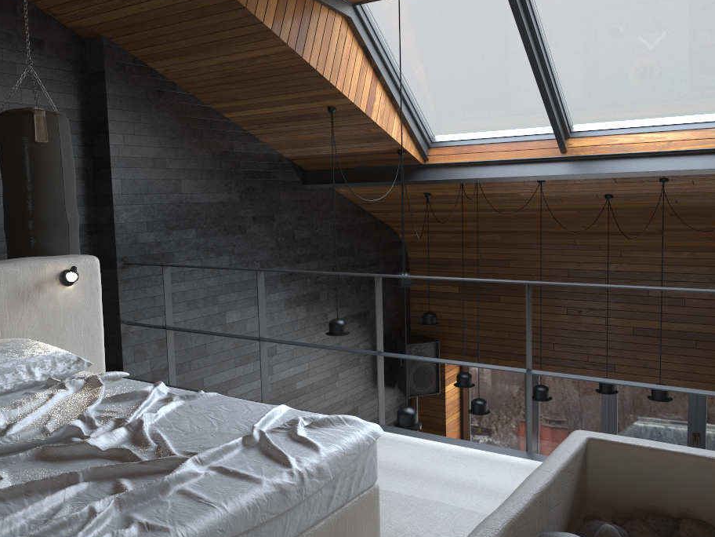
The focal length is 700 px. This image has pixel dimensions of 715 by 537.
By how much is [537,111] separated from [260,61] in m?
2.35

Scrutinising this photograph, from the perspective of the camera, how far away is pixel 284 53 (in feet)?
16.3

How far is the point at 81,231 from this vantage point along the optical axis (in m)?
5.31

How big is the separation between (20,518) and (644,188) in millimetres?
5802

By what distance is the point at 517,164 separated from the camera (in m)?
6.08

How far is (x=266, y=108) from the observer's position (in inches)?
234

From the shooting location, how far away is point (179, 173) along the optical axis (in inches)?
230

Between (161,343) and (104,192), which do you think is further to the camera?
(161,343)

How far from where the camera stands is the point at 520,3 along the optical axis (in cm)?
489

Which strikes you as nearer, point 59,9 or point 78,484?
point 78,484

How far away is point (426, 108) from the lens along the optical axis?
6291 mm

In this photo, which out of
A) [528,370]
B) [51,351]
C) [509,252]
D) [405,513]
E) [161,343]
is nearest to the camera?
[405,513]

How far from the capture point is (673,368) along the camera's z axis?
299 inches

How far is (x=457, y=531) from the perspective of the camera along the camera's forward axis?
243 cm

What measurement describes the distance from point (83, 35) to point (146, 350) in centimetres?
248

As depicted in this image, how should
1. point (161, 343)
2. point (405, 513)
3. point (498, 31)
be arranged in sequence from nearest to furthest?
point (405, 513)
point (498, 31)
point (161, 343)

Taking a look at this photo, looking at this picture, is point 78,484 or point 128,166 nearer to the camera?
point 78,484

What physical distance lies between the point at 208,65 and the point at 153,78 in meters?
0.55

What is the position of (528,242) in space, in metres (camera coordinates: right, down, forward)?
(2.00, -0.30, 8.16)

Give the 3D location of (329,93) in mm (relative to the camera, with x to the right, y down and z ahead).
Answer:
(-219, -1372, 5463)

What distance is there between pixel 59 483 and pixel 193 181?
173 inches

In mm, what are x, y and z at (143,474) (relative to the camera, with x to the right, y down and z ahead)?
(-593, 569, 1915)

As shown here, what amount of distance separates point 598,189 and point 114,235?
4.24m
